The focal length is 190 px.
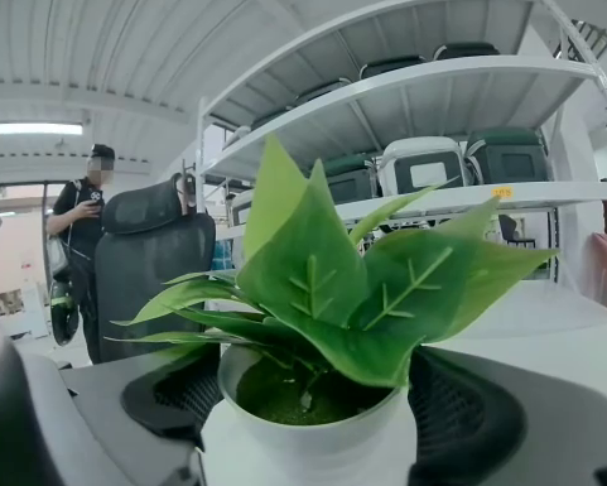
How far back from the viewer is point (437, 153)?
565 mm

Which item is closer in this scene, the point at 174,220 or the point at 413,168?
the point at 174,220

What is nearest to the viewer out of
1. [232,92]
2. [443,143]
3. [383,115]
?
[443,143]

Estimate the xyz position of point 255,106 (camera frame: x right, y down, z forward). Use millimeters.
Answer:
(-346, -969, 1183)

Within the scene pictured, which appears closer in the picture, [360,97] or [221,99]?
[360,97]

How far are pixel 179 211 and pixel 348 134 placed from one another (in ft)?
2.860

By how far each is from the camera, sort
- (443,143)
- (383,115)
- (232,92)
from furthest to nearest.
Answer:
(232,92) → (383,115) → (443,143)

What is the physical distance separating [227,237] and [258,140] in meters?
0.531

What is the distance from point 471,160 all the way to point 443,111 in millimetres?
339

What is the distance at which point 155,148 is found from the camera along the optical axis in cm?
273.0

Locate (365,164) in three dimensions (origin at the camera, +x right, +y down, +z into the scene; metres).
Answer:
(0.248, -0.319, 0.722)

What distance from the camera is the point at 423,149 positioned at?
1.928 ft

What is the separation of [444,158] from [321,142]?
0.650 metres

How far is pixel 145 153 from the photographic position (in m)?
2.760

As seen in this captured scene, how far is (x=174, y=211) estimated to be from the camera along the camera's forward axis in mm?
501

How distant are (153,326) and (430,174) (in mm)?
1035

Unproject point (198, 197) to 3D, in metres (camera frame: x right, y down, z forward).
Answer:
(-0.683, -0.299, 1.152)

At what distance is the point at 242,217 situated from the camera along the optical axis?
1.210 metres

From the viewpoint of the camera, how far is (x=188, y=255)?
1.613ft

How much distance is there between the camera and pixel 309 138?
93.5 cm

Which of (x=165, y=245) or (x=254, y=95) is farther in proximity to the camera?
(x=254, y=95)

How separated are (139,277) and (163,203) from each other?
24.5 centimetres

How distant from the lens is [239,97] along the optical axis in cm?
106.8
